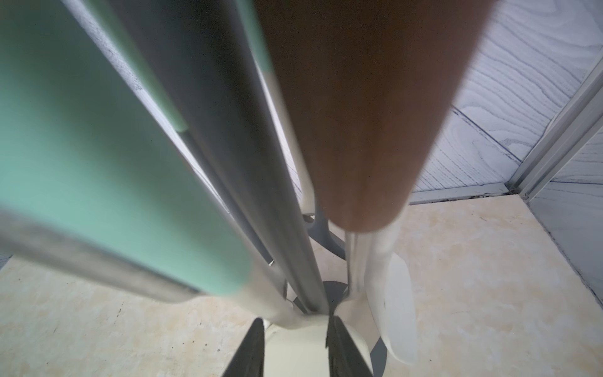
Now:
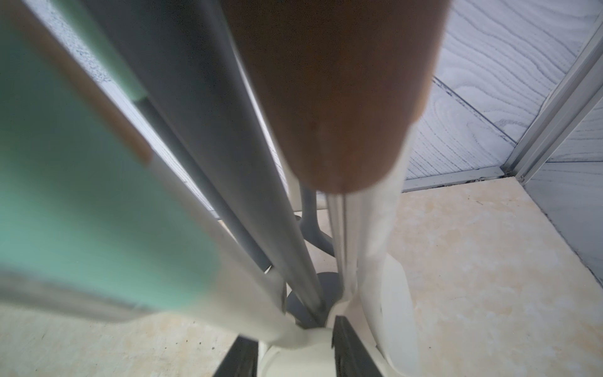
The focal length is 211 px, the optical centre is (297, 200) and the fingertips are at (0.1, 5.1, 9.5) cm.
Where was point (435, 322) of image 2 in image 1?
[436, 335]
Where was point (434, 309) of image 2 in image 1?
[435, 322]
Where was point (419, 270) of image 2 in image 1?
[422, 283]
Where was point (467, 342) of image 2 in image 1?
[467, 357]
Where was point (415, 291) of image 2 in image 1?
[418, 303]
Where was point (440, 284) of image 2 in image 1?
[442, 298]
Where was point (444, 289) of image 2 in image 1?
[446, 303]
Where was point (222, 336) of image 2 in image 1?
[227, 339]
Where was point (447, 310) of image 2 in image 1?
[448, 324]
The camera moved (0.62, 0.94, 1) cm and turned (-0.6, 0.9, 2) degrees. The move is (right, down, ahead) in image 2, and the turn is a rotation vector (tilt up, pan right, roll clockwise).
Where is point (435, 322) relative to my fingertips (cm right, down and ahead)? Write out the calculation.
In image 1: (436, 335)
Lens distortion: small
With the camera's turn undone = (436, 335) rotated by (0.6, -0.9, -2) degrees = (435, 326)
Disparity in y = 326 - 322 = 4 px, too small to triangulate
Estimated depth ~ 25.8 cm
Right of the camera ~ 16.8 cm
Down from the camera ~ 13.9 cm
Offset = (right, down, depth) - fingertips = (16.8, 13.9, 25.8) - (0.1, 5.1, 9.5) = (16.7, 8.8, 16.3) cm
Would closing now pinch that exact spot? no
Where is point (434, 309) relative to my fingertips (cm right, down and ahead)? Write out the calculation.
In image 1: (435, 322)
Lens distortion: small
With the camera's turn undone = (435, 322) rotated by (0.6, -0.9, -2) degrees = (434, 313)
Disparity in y = 313 - 309 = 4 px, too small to triangulate
Estimated depth ~ 26.6 cm
Right of the camera ~ 17.2 cm
Down from the camera ~ 12.8 cm
Offset = (right, down, depth) - fingertips = (17.2, 12.8, 26.6) - (0.1, 5.1, 9.5) = (17.1, 7.7, 17.1) cm
Would closing now pinch that exact spot? no
